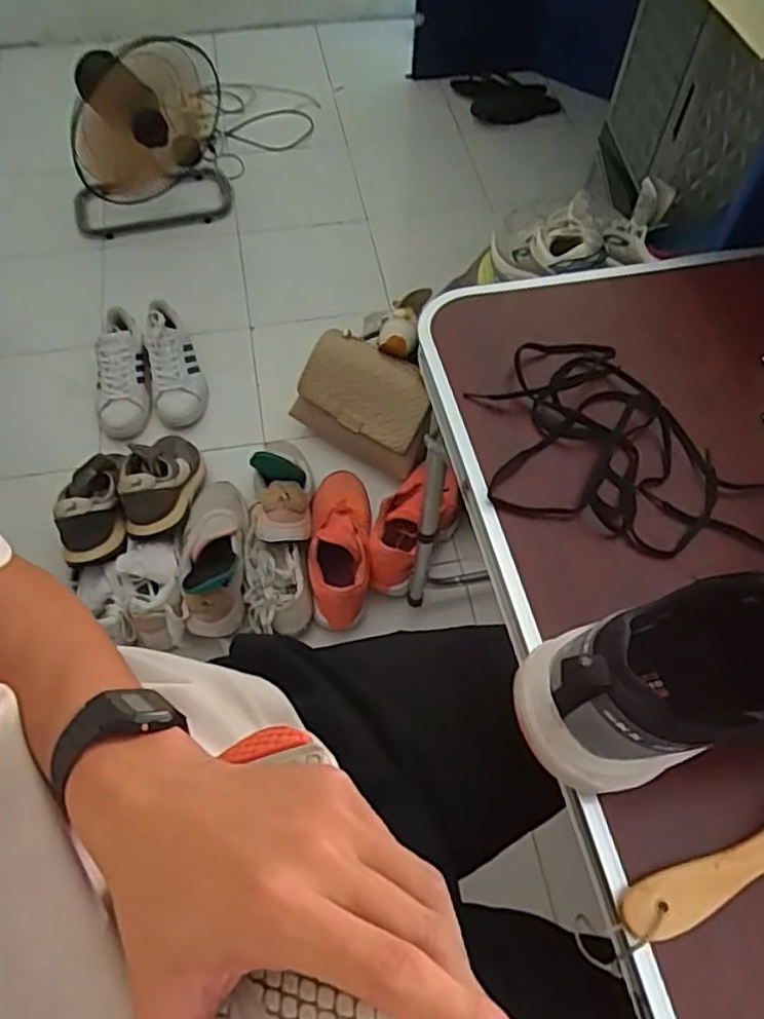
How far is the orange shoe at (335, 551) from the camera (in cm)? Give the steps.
Edge pixels: (341, 470), (338, 631)
Real size parallel to the image plane ≈ 25.5 cm
Apparent size = √((341 - 338)² + (631 - 470)²) = 161 px
Focal length ≈ 700 px
Distance from the camera = focal length × real size / apparent size = 700 × 25.5 / 161 = 110.9 cm
